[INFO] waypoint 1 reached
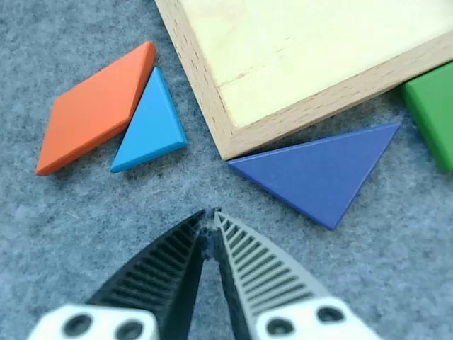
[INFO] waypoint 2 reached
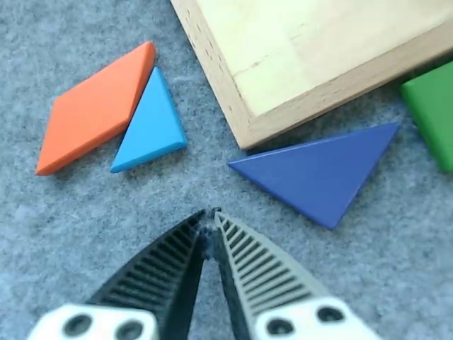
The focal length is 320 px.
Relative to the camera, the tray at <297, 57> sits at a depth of 12.9 centimetres.
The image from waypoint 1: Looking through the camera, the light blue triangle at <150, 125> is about 13.2 centimetres away.
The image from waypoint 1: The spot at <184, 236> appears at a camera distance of 11.0 centimetres.
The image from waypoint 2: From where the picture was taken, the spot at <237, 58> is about 13.3 centimetres away.
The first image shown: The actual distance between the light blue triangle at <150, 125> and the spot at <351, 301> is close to 10.5 centimetres.
